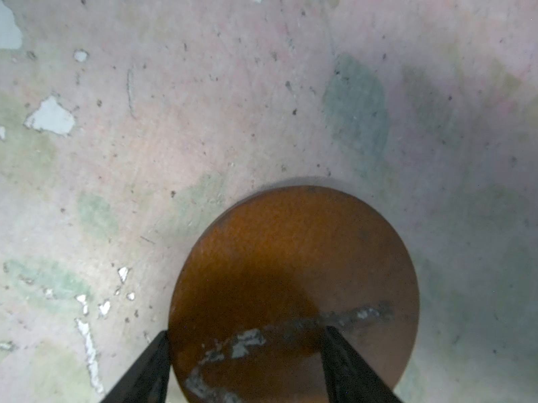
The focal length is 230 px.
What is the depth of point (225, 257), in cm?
8.9
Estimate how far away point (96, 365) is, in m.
0.099
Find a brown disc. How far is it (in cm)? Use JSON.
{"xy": [300, 262], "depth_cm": 9.3}
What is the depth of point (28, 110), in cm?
9.0
